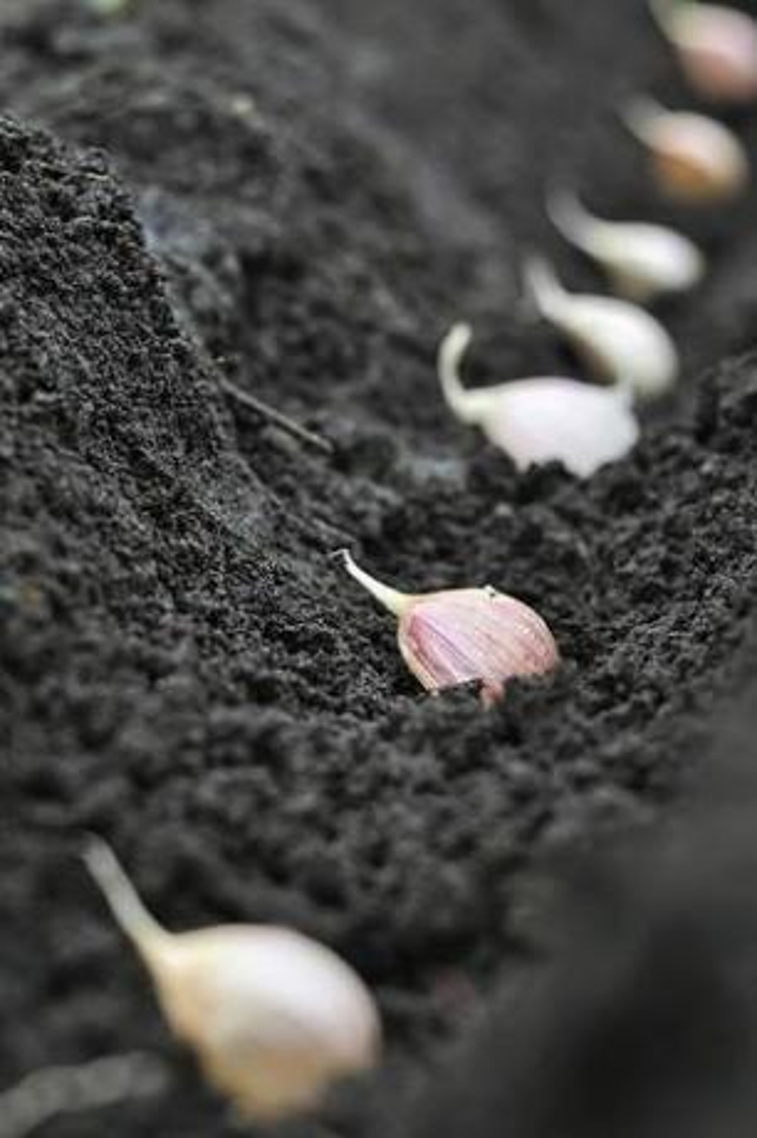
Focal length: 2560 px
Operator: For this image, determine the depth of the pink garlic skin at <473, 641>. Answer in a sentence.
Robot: The range from the camera to the pink garlic skin at <473, 641> is 39.0 centimeters.
